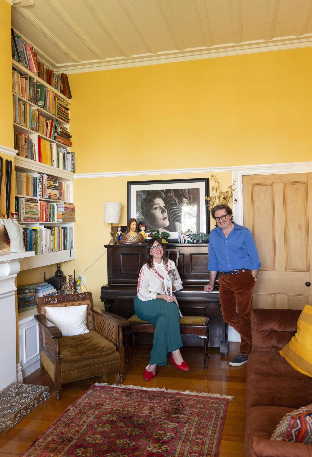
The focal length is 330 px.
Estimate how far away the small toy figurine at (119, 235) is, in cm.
439.8
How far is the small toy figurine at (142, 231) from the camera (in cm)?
433.2
